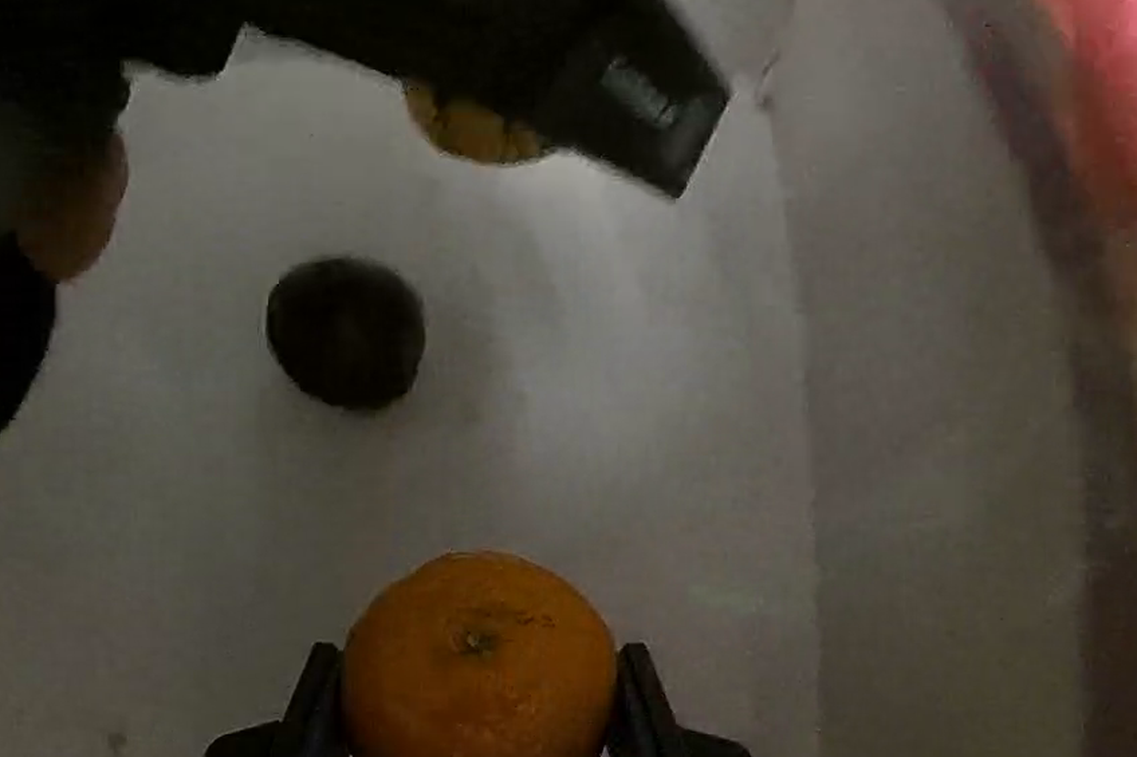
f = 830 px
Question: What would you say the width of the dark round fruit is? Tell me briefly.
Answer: In reality, the dark round fruit is 4.1 cm wide.

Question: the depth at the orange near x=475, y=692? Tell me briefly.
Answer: The distance between the lens and the orange near x=475, y=692 is 10.0 cm.

